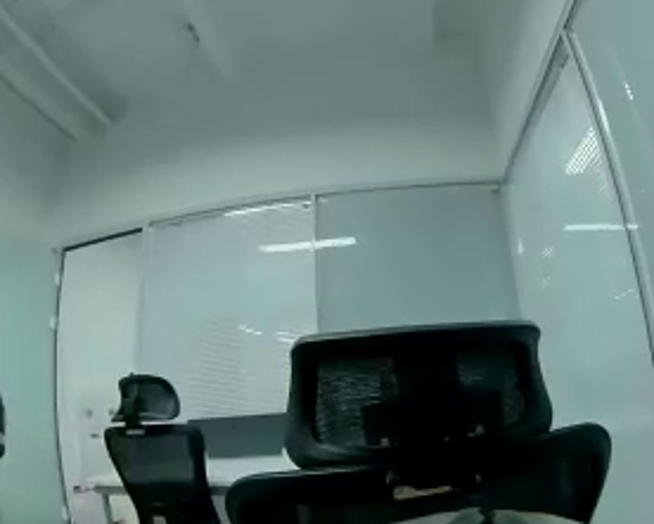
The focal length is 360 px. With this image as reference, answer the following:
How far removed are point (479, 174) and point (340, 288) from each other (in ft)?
4.049

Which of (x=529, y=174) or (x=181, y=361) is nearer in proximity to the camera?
(x=529, y=174)

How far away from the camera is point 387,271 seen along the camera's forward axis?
2.282 metres

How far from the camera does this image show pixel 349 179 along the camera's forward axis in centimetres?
258.1

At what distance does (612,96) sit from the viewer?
0.910 m

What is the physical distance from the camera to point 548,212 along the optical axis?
151.0cm

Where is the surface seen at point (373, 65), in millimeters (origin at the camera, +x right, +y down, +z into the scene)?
(276, -1614, 2910)

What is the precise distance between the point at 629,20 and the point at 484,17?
6.511ft

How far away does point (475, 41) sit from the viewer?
279.7 centimetres

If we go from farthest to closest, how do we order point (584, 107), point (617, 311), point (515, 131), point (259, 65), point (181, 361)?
point (259, 65) > point (181, 361) > point (515, 131) > point (584, 107) > point (617, 311)

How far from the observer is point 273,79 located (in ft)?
10.171

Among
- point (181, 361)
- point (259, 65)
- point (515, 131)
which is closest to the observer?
point (515, 131)

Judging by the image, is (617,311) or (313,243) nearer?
(617,311)

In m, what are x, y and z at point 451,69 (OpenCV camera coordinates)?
(0.880, -1.603, 2.736)

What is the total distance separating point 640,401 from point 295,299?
2.001 m

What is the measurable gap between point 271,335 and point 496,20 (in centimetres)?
256.3

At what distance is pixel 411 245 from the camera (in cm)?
230.2

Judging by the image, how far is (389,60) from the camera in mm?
2891

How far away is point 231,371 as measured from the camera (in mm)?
2342

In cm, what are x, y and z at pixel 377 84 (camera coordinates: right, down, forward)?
(31.9, -141.1, 282.9)

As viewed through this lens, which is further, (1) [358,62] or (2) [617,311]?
(1) [358,62]

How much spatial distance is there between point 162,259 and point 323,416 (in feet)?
8.767

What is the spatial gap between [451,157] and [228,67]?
2.041 m
